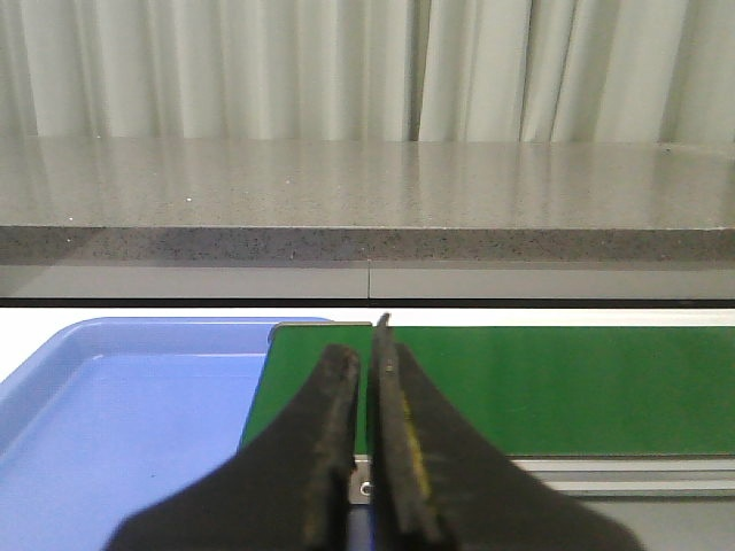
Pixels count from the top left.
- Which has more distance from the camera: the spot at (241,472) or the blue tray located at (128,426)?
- the blue tray located at (128,426)
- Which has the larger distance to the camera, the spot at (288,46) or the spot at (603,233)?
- the spot at (288,46)
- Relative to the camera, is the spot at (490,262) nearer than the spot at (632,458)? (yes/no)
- no
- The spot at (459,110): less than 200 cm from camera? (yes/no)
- yes
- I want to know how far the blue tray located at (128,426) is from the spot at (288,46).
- approximately 85.4 cm
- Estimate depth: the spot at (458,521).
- approximately 6.1 cm
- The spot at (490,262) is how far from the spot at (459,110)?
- approximately 61.9 cm
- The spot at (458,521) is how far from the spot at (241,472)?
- approximately 2.7 cm
